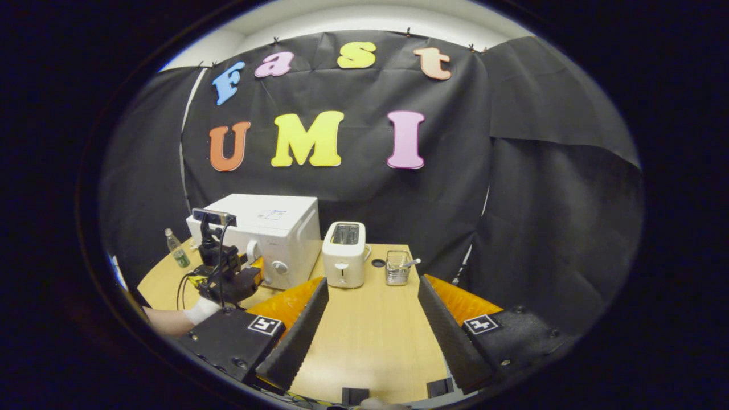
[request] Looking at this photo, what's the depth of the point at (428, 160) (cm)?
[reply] around 76.2cm
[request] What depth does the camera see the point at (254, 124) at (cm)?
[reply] around 70.4cm
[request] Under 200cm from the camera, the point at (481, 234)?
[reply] yes
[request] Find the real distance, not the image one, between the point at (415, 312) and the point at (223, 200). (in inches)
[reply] around 33.5in
